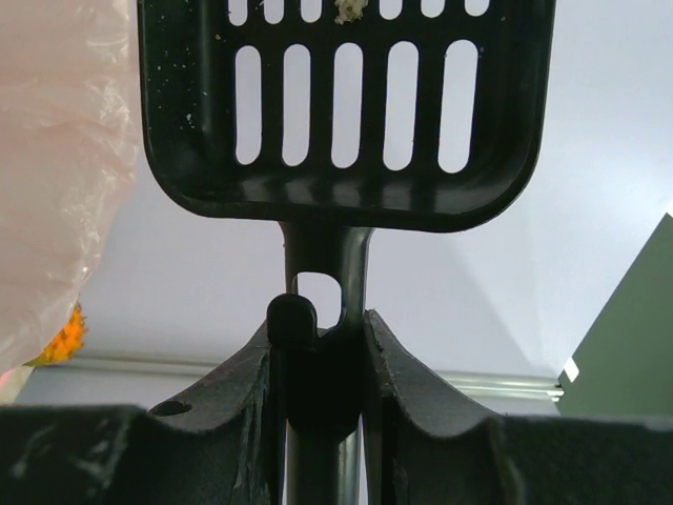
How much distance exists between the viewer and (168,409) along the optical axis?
73mm

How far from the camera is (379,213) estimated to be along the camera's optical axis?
0.110m

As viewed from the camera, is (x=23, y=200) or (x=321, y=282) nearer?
(x=321, y=282)

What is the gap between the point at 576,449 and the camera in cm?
3.3

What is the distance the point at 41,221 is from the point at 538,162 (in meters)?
0.667

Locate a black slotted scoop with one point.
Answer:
(346, 105)

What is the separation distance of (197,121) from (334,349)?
0.079 m

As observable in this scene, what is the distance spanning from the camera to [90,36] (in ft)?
0.664

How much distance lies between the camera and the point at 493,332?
890 millimetres

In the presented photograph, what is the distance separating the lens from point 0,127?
18.8 cm

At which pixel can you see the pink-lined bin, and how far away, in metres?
[0, 189], 0.176 metres

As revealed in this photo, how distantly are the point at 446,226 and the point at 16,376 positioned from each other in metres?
0.758

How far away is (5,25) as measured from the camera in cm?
19.3

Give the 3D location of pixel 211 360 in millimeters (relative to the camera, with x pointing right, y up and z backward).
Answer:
(-225, -195, -821)

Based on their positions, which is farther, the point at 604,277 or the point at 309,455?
the point at 604,277

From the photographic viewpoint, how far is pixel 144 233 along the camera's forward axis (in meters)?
0.655

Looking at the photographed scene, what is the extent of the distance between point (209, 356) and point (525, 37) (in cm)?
79.8

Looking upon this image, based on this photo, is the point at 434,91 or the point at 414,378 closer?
the point at 414,378

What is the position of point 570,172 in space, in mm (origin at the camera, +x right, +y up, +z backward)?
(359, 123, -691)
